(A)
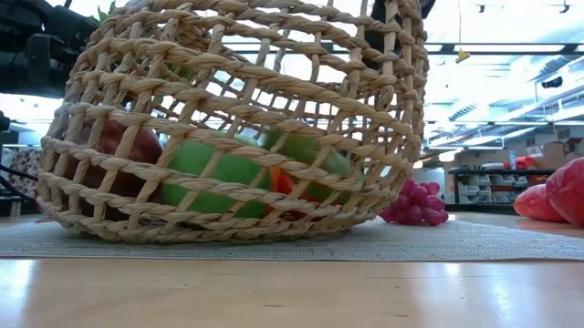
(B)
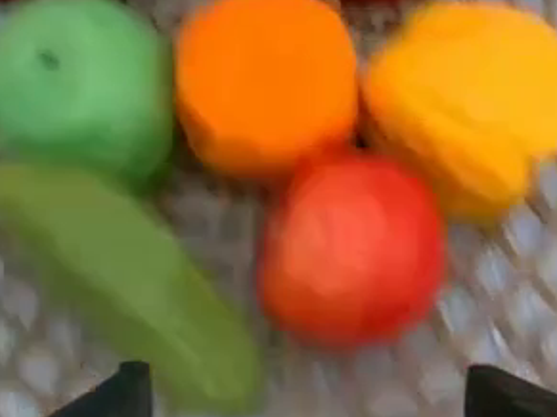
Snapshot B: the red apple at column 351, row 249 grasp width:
6.4 centimeters
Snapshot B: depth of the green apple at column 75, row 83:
21.8 centimeters
